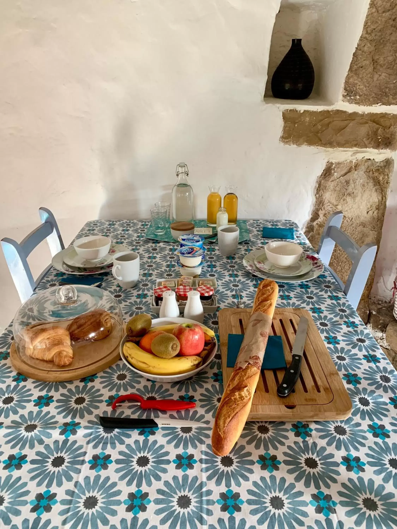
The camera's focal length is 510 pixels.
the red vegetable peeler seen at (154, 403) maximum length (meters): 0.173
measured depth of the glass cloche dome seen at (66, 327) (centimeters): 127.1
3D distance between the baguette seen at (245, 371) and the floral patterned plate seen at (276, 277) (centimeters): 63.1
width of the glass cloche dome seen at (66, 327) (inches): 10.8
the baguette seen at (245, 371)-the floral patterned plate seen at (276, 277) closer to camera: baguette
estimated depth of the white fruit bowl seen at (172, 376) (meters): 1.131
